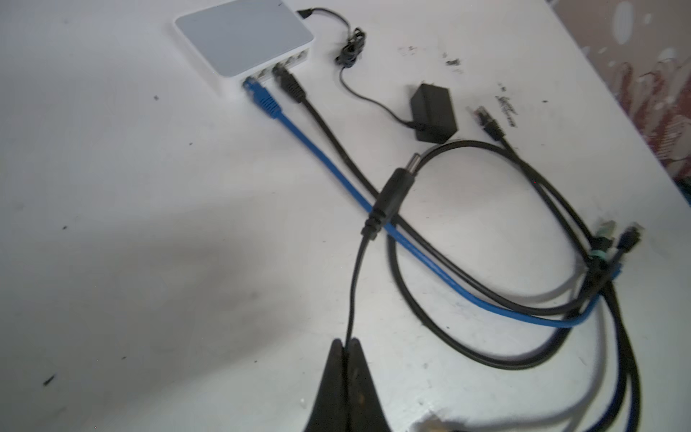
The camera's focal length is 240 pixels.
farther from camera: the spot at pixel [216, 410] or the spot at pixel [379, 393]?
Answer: the spot at pixel [379, 393]
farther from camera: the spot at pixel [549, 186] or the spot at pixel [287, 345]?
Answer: the spot at pixel [549, 186]
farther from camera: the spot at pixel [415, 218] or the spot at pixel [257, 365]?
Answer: the spot at pixel [415, 218]
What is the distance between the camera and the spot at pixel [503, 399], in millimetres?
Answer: 191 millimetres
